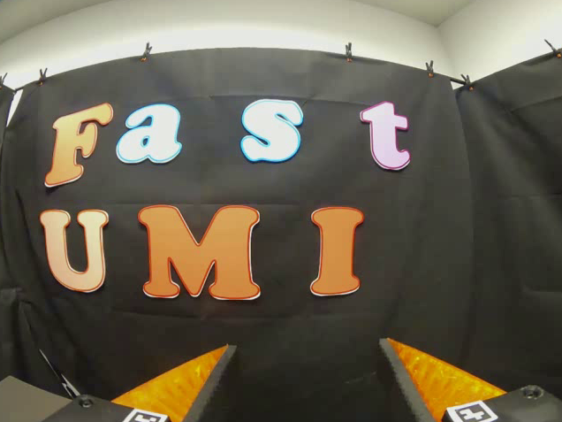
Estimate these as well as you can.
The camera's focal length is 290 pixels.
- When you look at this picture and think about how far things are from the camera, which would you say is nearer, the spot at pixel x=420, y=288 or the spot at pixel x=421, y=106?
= spot at pixel x=420, y=288
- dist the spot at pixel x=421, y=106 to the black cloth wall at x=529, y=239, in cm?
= 70
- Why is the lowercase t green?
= It's not green; it's purple.
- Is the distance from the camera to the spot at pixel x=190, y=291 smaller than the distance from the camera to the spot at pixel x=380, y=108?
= yep
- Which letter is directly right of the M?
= The letter I is to the right of the M.
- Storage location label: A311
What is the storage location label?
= The storage location label is A311.
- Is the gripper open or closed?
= The gripper is open.
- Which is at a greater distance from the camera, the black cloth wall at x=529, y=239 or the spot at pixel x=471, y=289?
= spot at pixel x=471, y=289
